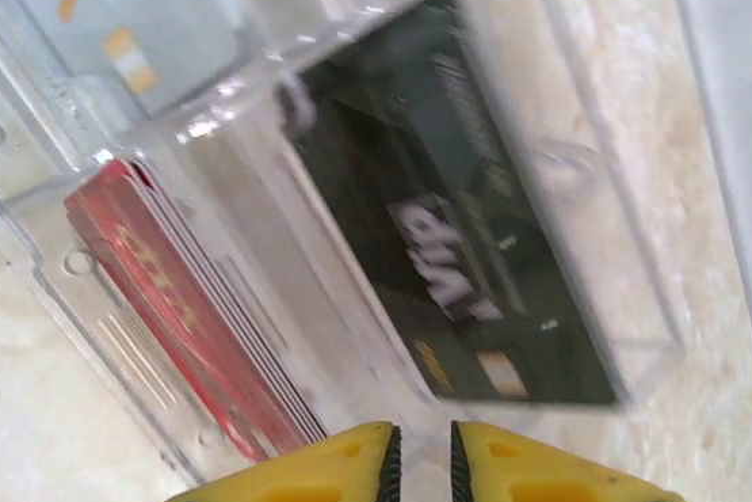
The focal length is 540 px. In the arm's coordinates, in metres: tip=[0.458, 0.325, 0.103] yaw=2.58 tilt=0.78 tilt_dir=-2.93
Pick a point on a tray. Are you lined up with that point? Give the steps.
Tray: pixel (607, 186)
Going straight down, the gripper lands at: (258, 373)
Offset right in the picture ≈ 0.176 m
Offset up in the picture ≈ 0.077 m
Picture right, in the arm's axes = (cos(yaw), sin(yaw)) = (cos(2.58), sin(2.58)) = (-0.846, 0.533)
Picture up, in the arm's axes = (-sin(yaw), cos(yaw)) = (-0.533, -0.846)
Move = offset right · picture right + offset up · picture up = 0.176 · (-0.846, 0.533) + 0.077 · (-0.533, -0.846) = (-0.190, 0.029) m
Target = tip + move = (0.458, 0.325) + (-0.190, 0.029) = (0.268, 0.354) m
Distance to move = √((-0.190)² + 0.029²) = 0.192 m
Lined up (within 0.02 m)? 0.192 ≥ 0.02, so no
